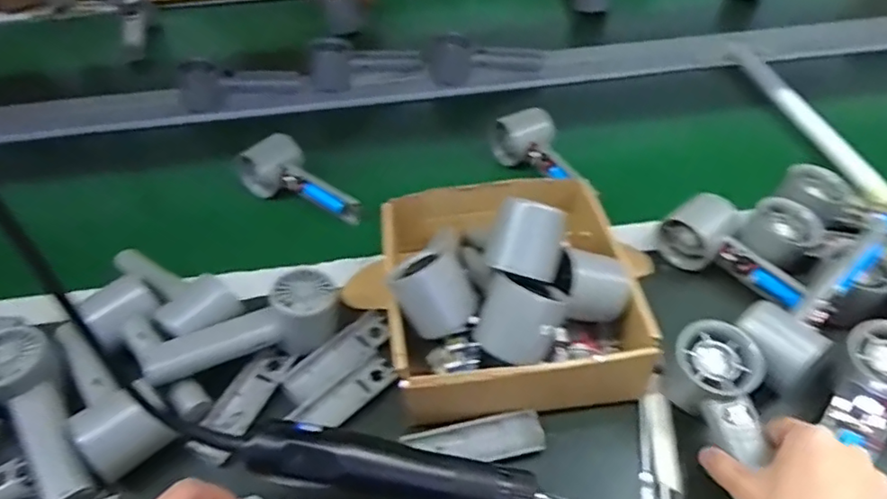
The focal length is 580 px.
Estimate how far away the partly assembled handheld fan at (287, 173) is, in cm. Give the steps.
Edge pixels: (265, 137), (357, 225)
Actual size: about 14.4 cm
Apparent size = sqrt((357 - 265)^2 + (225 - 137)^2) = 127 px
Distance from the camera = focal length * actual size / apparent size = 580 * 14.4 / 127 = 65.8 cm
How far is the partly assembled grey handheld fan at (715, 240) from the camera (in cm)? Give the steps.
Edge pixels: (655, 234), (805, 288)
Actual size: about 14.8 cm
Apparent size = sqrt((805 - 655)^2 + (288 - 234)^2) = 159 px
Distance from the camera = focal length * actual size / apparent size = 580 * 14.8 / 159 = 54.0 cm
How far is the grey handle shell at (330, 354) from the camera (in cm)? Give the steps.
Edge pixels: (286, 396), (386, 319)
Actual size: about 11.0 cm
Apparent size = sqrt((386 - 286)^2 + (396 - 319)^2) = 126 px
Distance from the camera = focal length * actual size / apparent size = 580 * 11.0 / 126 = 50.6 cm
